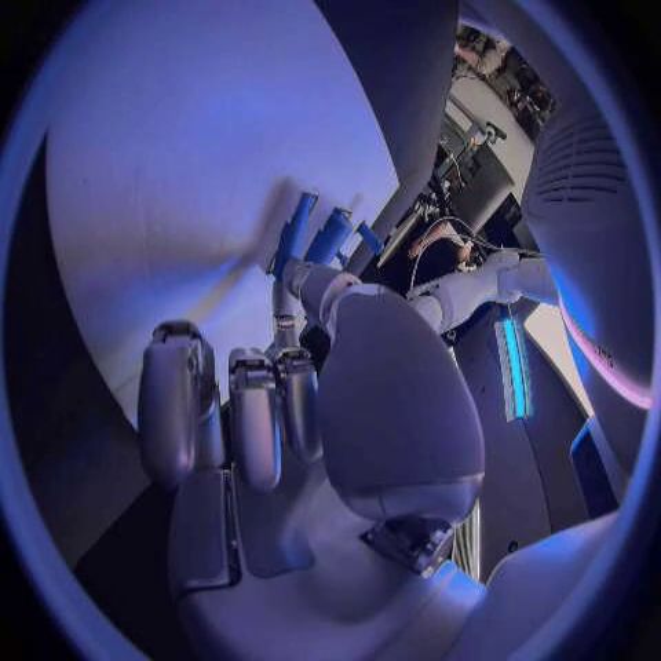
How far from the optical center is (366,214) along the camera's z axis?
9.97 inches

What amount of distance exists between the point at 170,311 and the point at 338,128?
0.446 feet

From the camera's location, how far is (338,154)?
0.112 m

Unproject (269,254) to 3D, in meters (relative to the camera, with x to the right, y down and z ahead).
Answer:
(-0.041, -0.045, 0.128)

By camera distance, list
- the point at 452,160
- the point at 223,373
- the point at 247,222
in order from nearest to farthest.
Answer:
the point at 247,222
the point at 223,373
the point at 452,160

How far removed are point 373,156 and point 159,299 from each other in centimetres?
19.8

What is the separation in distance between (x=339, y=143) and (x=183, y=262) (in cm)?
11.5

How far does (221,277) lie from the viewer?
107 millimetres

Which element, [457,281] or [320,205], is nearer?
[320,205]

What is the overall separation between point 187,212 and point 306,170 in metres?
0.075

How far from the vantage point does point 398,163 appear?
8.32 inches

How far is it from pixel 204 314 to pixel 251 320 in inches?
2.80

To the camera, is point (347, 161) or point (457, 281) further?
point (457, 281)

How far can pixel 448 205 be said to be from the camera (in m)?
0.661

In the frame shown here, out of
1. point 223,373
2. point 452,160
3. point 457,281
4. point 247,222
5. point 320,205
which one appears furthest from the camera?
point 452,160

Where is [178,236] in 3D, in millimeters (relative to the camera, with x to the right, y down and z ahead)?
(-65, -33, 63)

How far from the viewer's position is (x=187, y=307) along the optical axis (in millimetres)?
96

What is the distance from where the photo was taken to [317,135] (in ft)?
0.284

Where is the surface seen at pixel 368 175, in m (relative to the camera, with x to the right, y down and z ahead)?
(0.046, -0.133, 0.170)

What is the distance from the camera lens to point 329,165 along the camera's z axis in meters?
0.116

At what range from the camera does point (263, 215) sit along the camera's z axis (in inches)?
4.04

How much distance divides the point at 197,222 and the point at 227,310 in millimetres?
77

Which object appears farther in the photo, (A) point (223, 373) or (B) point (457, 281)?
(B) point (457, 281)
